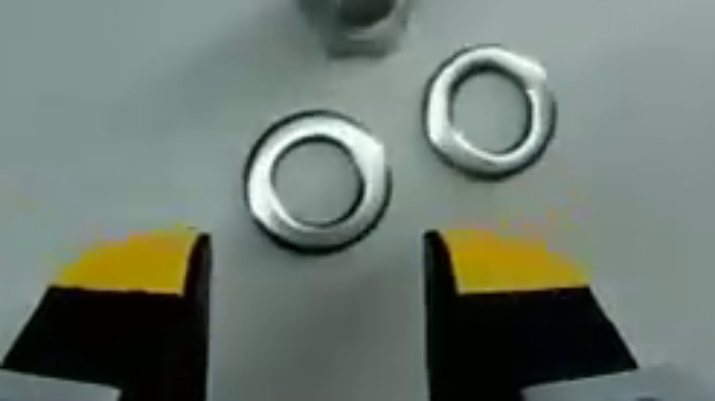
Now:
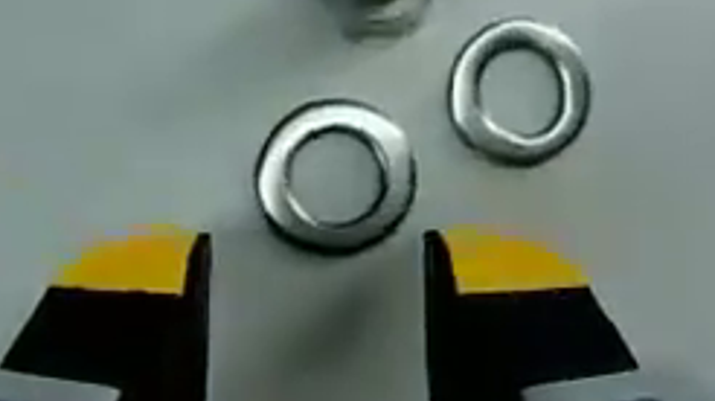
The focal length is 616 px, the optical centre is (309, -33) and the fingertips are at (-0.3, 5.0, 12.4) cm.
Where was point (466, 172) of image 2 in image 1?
[438, 184]
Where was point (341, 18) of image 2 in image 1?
[325, 38]
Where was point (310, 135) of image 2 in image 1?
[293, 144]
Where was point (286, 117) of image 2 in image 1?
[272, 127]
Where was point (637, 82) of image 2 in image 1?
[609, 108]
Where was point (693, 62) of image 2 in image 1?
[659, 91]
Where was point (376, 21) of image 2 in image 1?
[358, 41]
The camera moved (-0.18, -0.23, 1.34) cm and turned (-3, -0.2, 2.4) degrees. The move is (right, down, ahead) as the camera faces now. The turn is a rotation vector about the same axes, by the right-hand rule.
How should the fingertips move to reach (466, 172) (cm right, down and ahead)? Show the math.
Match in image 1: (438, 184)
Lens distortion: large, but it has little effect on this depth
Corrected for the turn = (438, 184) rotated by (3, 0.2, -2.4) degrees = (446, 143)
Parallax in y = 143 − 172 = -29 px
Pixels from centre = 143 − (-33) = 176 px
Depth = (focal length × move down − pixels from centre × move ahead) ÷ parallax = (616 × (-0.23) − 176 × 1.34) ÷ (-29) = (-141.68 − 235.84) ÷ (-29) = -377.52 ÷ (-29) = 13.0 cm
Right of the camera ≈ 3.5 cm
Down from the camera ≈ 4.6 cm
From the fingertips = (right, down, depth) − fingertips = (3.5, 4.6, 13.0) − (-0.3, 5.0, 12.4) = (3.8, -0.4, 0.6) cm
Between the fingers? maybe
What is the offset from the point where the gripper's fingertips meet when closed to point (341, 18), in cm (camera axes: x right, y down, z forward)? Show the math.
Match in image 1: (325, 38)
Lens distortion: small
Corrected for the turn = (325, 38) rotated by (3, 0.2, -2.4) degrees = (329, 5)
Parallax in y = 5 − 18 = -13 px
Pixels from centre = 5 − (-33) = 38 px
Depth = (focal length × move down − pixels from centre × move ahead) ÷ parallax = (616 × (-0.23) − 38 × 1.34) ÷ (-13) = (-141.68 − 50.92) ÷ (-13) = -192.6 ÷ (-13) = 14.8 cm
Right of the camera = (x − centre x) × depth ÷ focal length = (341 − 309) × 14.8 ÷ 616 = 0.8 cm
Down from the camera = (y − centre y) × depth ÷ focal length = (18 − (-33)) × 14.8 ÷ 616 = 1.2 cm
From the fingertips = (right, down, depth) − fingertips = (0.8, 1.2, 14.8) − (-0.3, 5.0, 12.4) = (1.1, -3.8, 2.4) cm
Between the fingers? no
